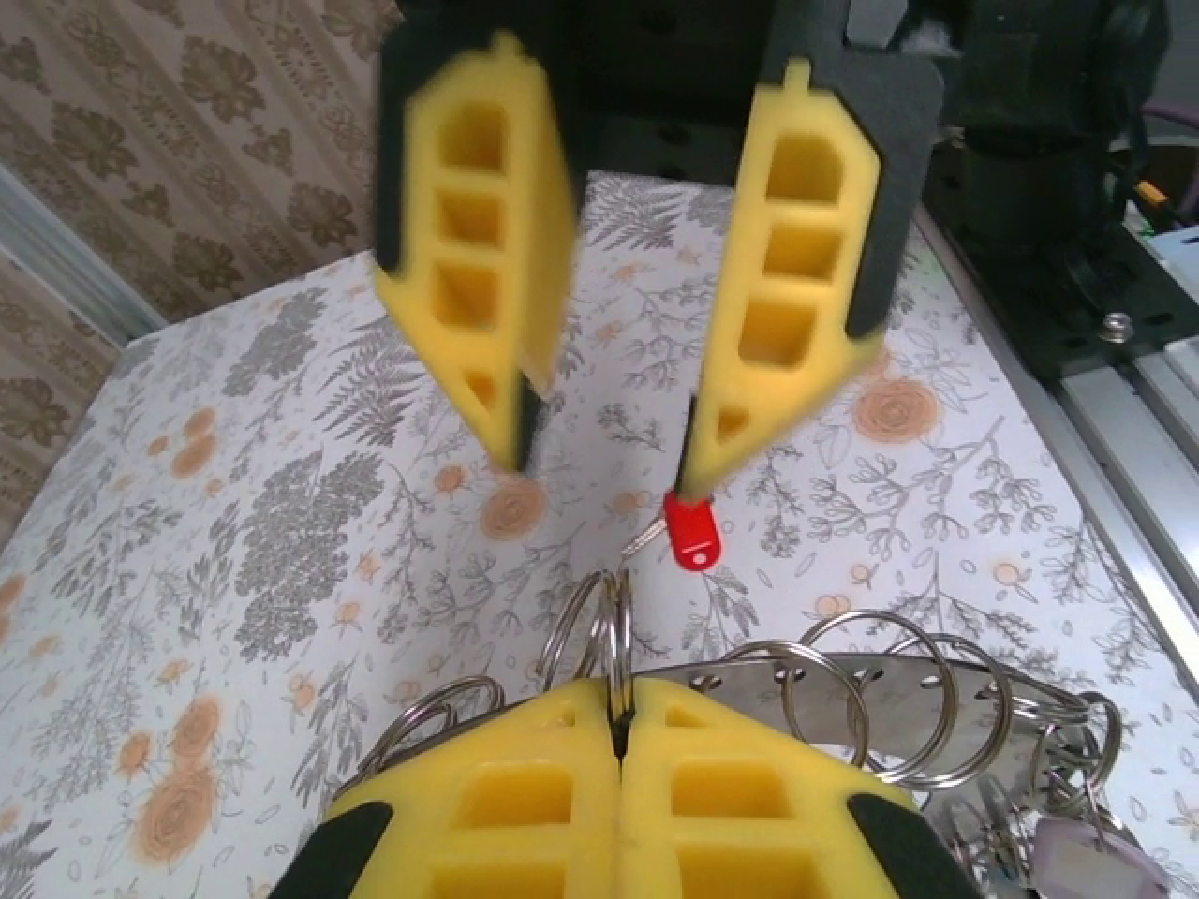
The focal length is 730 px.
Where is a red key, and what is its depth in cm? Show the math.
Location: (694, 529)
Edges: (670, 535), (716, 525)
Size in the image = sqrt((716 - 670)**2 + (535 - 525)**2) = 47 px
Actual size ~ 2.2 cm
Distance = focal length * actual size / size in the image = 730 * 2.2 / 47 = 34.2 cm
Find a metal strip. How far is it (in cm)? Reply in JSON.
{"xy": [1143, 570], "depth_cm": 26.9}
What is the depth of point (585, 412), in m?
0.428
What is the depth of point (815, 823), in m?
0.059
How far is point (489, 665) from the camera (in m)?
0.343
